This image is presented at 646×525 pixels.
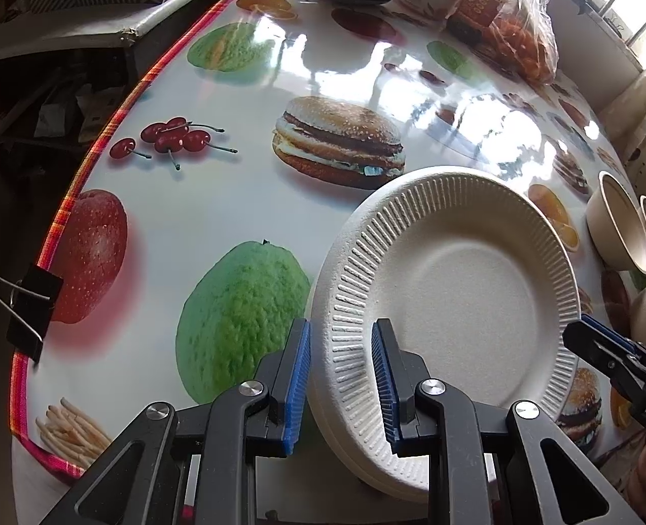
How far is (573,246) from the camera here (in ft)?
0.772

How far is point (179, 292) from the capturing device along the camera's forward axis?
14.6cm

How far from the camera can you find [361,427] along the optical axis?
0.113m

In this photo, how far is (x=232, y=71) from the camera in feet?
0.685

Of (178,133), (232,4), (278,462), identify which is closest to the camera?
(278,462)

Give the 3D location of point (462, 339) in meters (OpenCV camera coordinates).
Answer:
(0.070, 0.039, 0.144)

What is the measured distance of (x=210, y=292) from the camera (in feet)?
0.491

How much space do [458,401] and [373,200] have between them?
93 mm

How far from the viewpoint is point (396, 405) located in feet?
0.241

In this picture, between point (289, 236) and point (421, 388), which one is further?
point (289, 236)

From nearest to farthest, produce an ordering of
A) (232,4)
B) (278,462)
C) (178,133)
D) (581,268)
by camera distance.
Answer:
(278,462)
(178,133)
(581,268)
(232,4)

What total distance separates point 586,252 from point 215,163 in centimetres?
35.0

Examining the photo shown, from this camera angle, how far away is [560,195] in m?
0.261

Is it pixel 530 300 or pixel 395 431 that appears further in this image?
pixel 530 300

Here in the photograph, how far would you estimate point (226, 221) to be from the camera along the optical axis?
0.165 m

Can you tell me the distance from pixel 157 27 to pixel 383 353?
17.00 inches

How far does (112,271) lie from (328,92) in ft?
0.657

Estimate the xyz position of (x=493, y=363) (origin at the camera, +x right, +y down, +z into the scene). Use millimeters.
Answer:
(91, 56, 144)

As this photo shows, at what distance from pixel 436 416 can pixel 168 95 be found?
0.247 m

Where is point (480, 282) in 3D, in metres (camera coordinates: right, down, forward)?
(0.085, 0.012, 0.154)

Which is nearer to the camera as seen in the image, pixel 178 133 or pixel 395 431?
pixel 395 431

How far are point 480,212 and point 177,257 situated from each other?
16.6 centimetres

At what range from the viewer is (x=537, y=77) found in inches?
14.73
